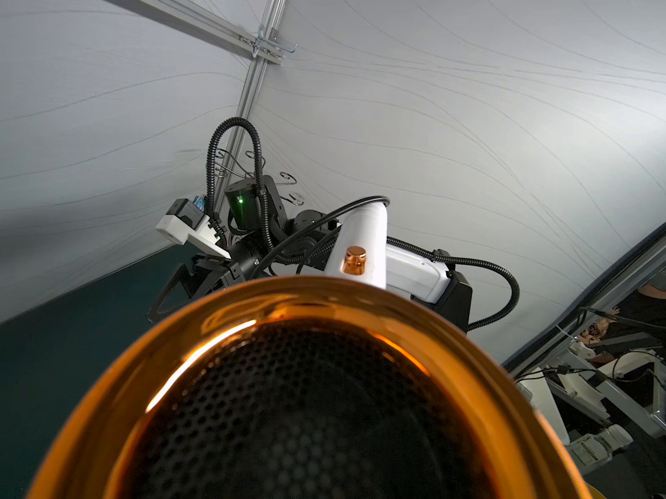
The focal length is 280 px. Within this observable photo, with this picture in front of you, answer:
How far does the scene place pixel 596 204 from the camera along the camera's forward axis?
2.235 ft

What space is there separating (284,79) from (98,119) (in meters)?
0.481

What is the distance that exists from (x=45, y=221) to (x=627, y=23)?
3.672 ft

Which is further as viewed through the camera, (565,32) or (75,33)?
(565,32)

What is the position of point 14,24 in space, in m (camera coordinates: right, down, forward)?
(-0.386, -0.256, 0.290)

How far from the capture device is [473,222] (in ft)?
2.485

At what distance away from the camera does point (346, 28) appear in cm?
68.4

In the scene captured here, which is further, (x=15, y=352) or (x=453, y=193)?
(x=453, y=193)

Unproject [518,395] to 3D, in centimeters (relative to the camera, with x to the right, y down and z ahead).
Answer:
(4.0, 3.0, 6.7)

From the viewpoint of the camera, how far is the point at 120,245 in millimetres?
633

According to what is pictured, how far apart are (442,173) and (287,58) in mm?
503

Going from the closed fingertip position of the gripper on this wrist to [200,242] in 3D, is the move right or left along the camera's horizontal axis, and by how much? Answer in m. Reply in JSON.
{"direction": "left", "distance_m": 0.140}

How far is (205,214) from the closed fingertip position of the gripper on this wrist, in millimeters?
271

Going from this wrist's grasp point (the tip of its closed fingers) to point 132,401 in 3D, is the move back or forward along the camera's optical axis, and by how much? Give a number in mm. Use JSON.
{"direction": "back", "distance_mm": 40}

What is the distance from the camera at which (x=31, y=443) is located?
0.368 m

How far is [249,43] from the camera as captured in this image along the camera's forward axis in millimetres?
616

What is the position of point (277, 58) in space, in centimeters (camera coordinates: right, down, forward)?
(-15.4, -48.7, 73.2)

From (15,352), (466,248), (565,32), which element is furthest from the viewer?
(466,248)

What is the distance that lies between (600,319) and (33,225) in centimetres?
121.0

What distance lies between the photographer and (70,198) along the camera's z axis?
1.530 ft

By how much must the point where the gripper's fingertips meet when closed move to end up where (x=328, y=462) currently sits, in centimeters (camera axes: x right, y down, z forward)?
(0.9, -0.8, -3.9)

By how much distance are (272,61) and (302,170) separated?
290mm

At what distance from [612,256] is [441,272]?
548 millimetres

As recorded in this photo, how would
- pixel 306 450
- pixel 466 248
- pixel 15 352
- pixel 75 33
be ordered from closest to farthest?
1. pixel 306 450
2. pixel 75 33
3. pixel 15 352
4. pixel 466 248

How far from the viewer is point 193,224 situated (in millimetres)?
296

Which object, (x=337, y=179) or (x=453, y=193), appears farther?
(x=337, y=179)

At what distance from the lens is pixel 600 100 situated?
0.619 m
